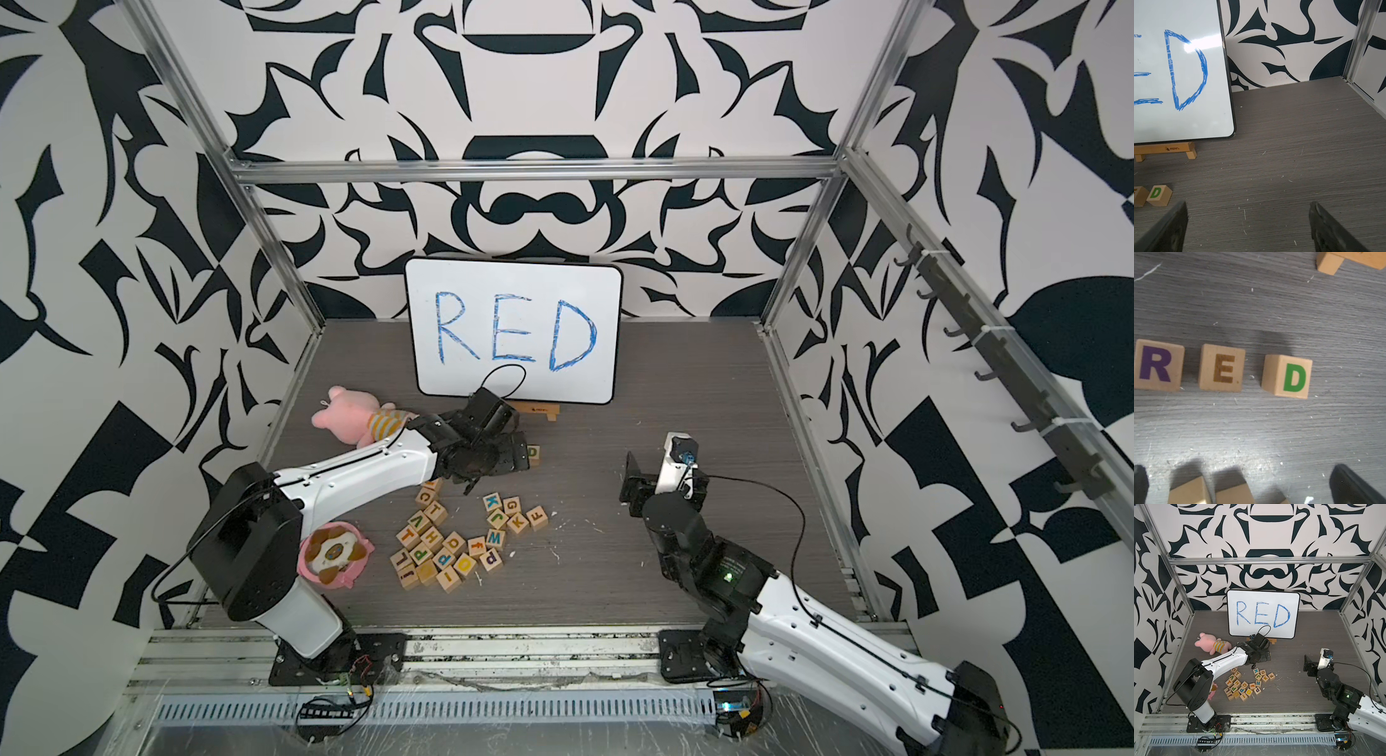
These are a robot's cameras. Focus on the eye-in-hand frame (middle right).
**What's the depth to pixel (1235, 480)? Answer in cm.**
17.3 centimetres.

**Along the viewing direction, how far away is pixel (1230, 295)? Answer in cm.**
15.6 centimetres.

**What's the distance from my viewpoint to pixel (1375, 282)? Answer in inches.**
8.2 inches.

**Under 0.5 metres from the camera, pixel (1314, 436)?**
Yes.

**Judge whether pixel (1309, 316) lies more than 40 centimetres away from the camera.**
No.

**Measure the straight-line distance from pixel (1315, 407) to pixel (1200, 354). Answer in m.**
0.119 metres.

